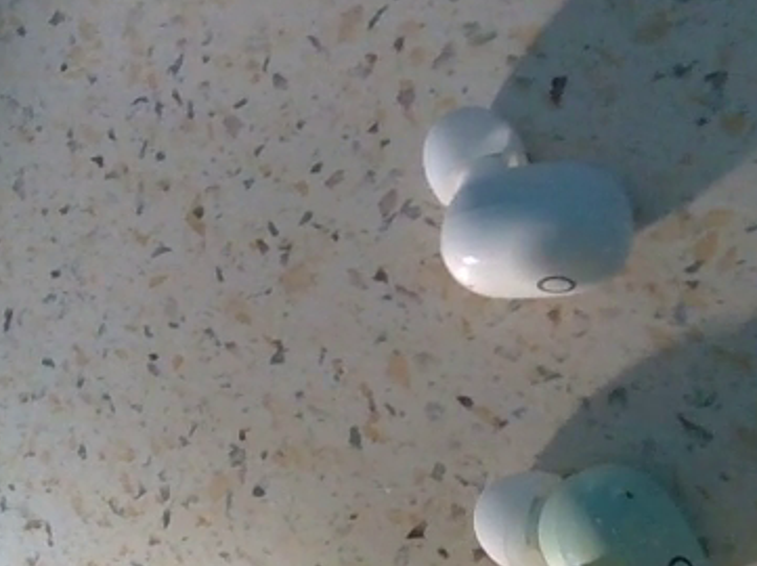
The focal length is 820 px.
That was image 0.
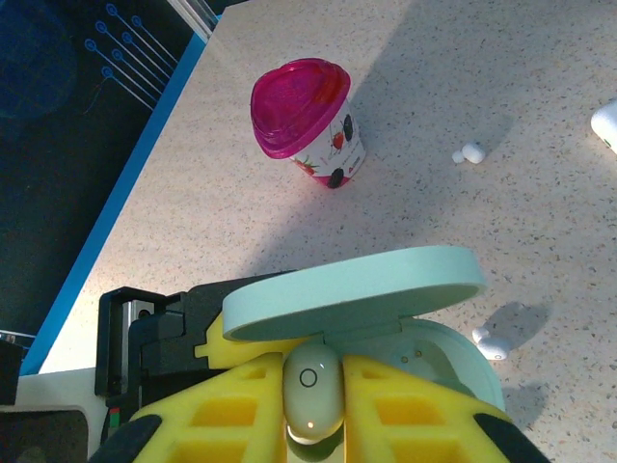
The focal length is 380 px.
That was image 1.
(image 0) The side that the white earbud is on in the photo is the right.
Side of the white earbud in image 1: right.
